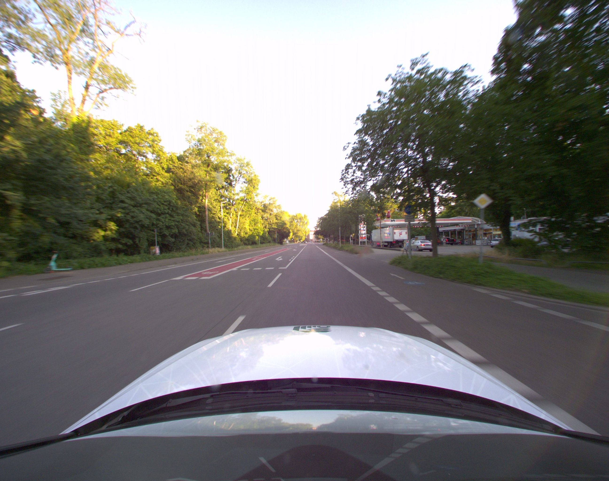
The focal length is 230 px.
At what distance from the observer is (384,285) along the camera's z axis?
25.1 feet

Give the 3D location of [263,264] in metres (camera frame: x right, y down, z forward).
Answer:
(-3.02, 1.70, 15.32)

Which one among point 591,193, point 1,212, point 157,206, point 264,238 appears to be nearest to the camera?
point 1,212

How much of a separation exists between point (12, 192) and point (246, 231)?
46.2 m

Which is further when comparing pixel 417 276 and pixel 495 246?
pixel 495 246

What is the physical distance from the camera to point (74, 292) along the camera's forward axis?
7.88 m

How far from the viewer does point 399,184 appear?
11059 millimetres

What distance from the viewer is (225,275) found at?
10815 mm

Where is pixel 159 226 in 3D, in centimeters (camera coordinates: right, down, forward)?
(-1499, -120, 2289)

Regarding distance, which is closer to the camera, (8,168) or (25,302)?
(25,302)

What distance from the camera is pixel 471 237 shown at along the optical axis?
47146mm

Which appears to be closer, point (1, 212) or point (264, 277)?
point (264, 277)

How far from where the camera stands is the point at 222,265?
619 inches

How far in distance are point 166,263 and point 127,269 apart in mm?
3836

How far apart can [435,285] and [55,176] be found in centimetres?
1941

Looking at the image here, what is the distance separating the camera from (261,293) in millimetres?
6747

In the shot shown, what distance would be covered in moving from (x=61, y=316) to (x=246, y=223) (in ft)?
177

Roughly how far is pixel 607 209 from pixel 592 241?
2.04 m

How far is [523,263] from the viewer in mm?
12424

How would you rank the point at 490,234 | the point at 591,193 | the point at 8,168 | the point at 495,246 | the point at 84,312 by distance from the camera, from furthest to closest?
the point at 490,234
the point at 495,246
the point at 591,193
the point at 8,168
the point at 84,312

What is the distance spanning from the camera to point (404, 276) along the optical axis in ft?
31.4

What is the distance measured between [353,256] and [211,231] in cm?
2785

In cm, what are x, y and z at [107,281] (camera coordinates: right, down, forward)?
(-901, 189, 1021)
